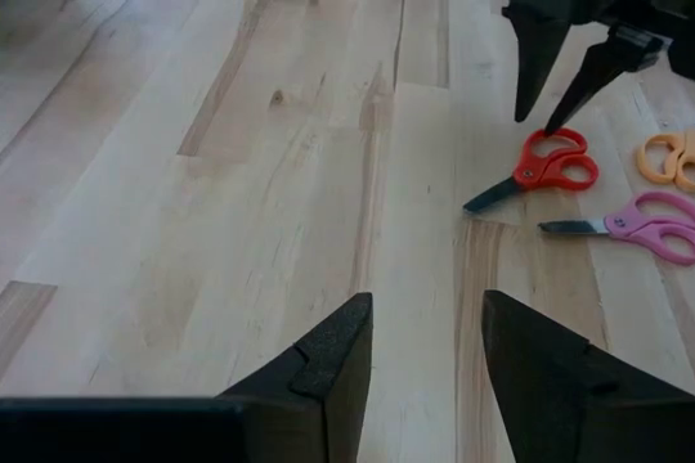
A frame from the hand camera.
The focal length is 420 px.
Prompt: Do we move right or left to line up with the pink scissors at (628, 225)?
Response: Confirmed: right.

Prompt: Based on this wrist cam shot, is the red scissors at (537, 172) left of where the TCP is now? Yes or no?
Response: no

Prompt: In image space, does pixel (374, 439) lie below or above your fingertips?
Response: In the shot, pixel (374, 439) is below the fingertips.

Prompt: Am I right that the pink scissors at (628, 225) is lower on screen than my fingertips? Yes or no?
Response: No.

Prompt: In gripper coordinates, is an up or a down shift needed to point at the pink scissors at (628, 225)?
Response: Move down.

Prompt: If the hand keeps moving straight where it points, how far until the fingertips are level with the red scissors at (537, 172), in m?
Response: Close to 0.18 metres.

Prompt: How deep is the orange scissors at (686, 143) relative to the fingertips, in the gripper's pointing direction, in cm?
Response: 23 centimetres.

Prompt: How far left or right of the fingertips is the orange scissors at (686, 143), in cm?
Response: It comes to 22 centimetres to the right.

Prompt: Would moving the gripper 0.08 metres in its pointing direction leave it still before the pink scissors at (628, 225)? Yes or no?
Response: yes

